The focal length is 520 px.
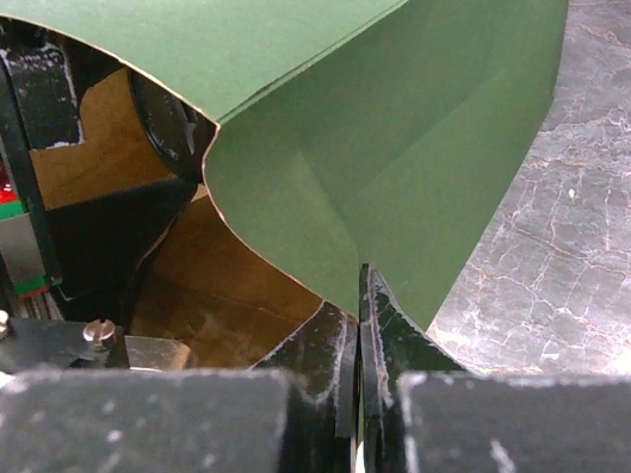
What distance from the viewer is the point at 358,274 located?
0.466ft

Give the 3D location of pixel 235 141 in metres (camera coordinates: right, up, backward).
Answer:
(-0.014, 0.018, -0.096)

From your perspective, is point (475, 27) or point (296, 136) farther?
point (475, 27)

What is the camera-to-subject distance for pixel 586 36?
0.981 ft

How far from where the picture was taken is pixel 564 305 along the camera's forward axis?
287mm

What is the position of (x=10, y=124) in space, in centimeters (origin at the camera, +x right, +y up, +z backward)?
(-6.5, 2.4, -11.6)

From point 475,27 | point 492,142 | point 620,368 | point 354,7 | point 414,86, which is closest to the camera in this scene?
point 354,7

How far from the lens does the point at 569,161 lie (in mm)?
295

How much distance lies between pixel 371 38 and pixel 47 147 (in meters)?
0.080

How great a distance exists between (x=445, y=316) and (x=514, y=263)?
0.054 m

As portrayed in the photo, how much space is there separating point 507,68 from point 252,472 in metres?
0.215

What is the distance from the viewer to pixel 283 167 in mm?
110

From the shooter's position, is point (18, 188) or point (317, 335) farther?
point (18, 188)

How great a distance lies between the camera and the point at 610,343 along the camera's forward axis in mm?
274

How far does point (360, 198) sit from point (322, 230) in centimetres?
1.8

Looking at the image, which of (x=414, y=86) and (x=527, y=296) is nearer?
(x=414, y=86)

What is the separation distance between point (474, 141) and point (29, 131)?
0.492ft

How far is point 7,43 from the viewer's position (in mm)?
115

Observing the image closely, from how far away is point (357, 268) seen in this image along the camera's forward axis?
0.469ft

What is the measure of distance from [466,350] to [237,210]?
0.246m

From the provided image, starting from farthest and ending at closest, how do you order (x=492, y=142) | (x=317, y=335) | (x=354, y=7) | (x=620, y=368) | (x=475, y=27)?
(x=620, y=368) > (x=492, y=142) > (x=475, y=27) > (x=354, y=7) > (x=317, y=335)

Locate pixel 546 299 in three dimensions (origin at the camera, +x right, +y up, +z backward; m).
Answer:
(0.136, -0.037, -0.292)

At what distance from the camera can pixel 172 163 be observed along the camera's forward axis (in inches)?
9.06
